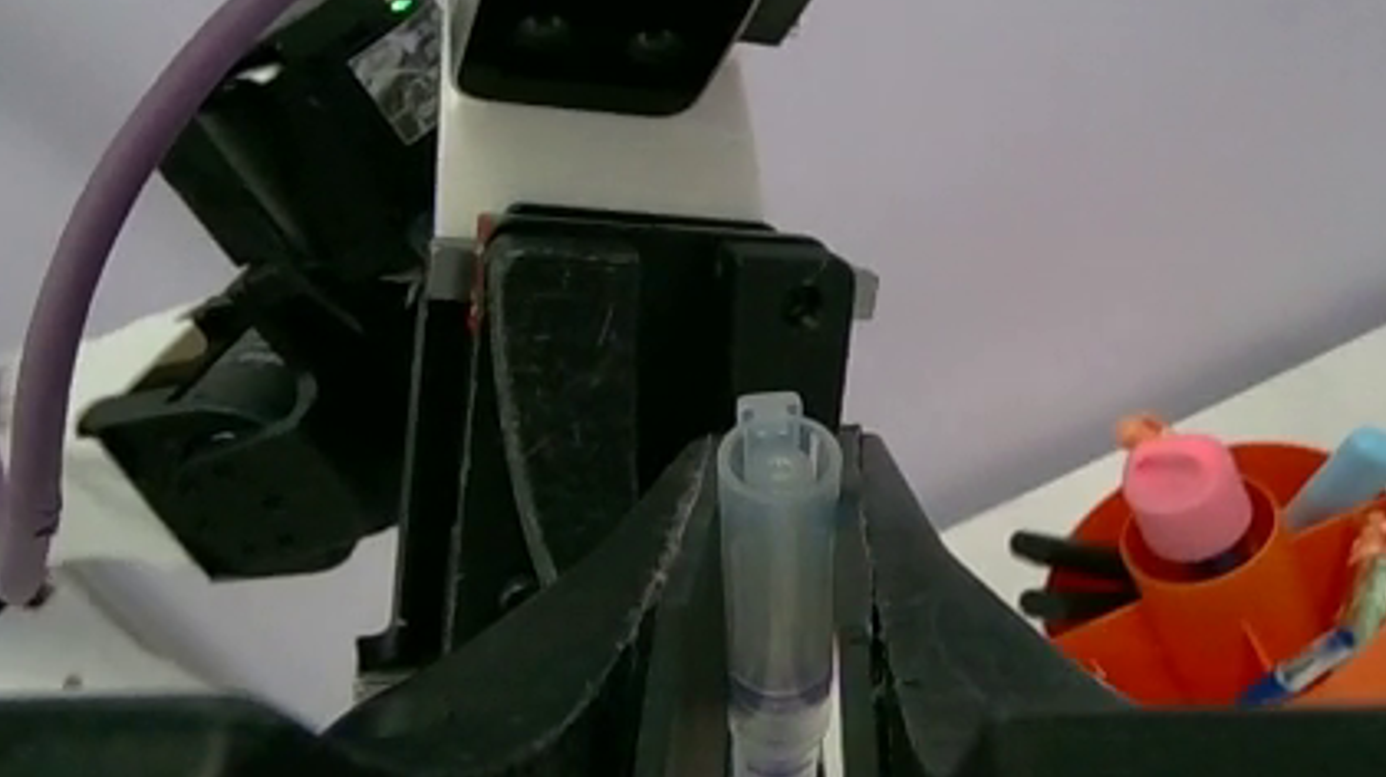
- Could you tell me the width of the pink cap? (in centimetres) Reply in plain English.
- The true width of the pink cap is 4.1 centimeters.
- Need depth of the pink cap from the camera. (in centimetres) Reply in plain English.
- The camera is separated from the pink cap by 47.4 centimeters.
